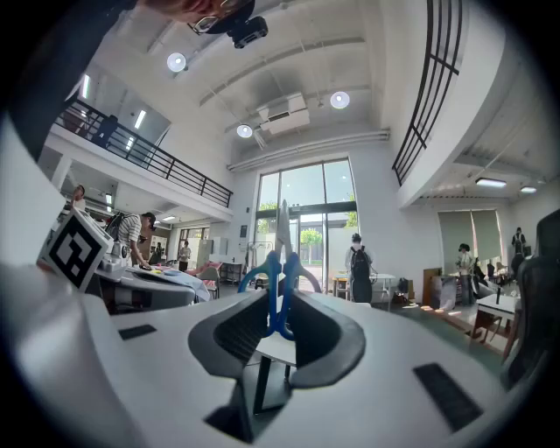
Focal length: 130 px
Q: As seen in the photo, which lies farther from the camera: the surface at <208, 168> or the surface at <398, 203>?
A: surface at <208, 168>
Q: Which sits in front relative to the camera, the surface at <346, 145> or the surface at <284, 162>?
A: surface at <346, 145>
Q: From the camera's viewpoint, is the surface at <377, 256> closer in than the surface at <212, 188>?
A: Yes.
Q: Is the surface at <256, 194> more than 24 feet from where the picture was taken?
A: No.
